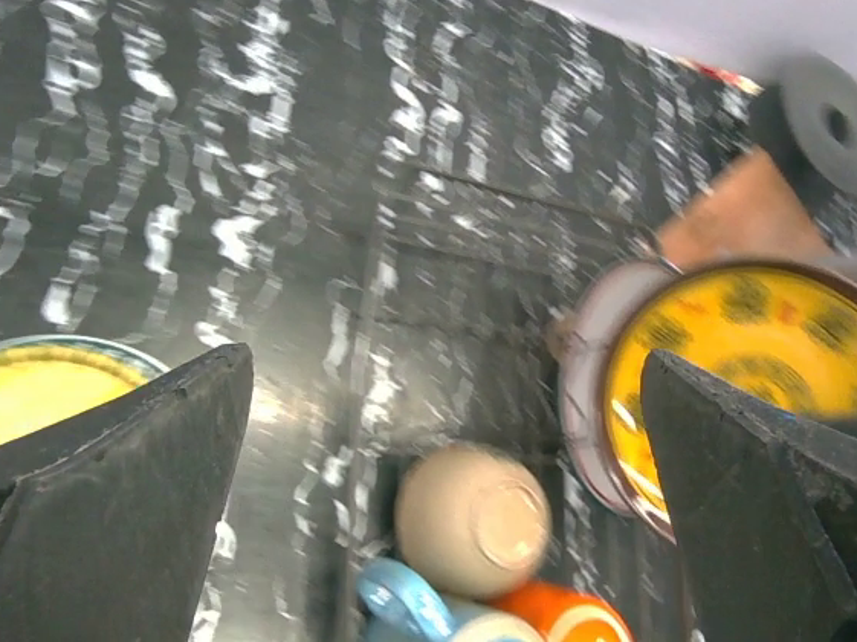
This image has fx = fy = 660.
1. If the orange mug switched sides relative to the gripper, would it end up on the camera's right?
no
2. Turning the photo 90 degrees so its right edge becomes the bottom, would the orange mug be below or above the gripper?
below
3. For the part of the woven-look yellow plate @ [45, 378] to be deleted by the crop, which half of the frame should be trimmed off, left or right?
left
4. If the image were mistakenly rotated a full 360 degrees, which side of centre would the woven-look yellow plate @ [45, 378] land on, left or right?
left
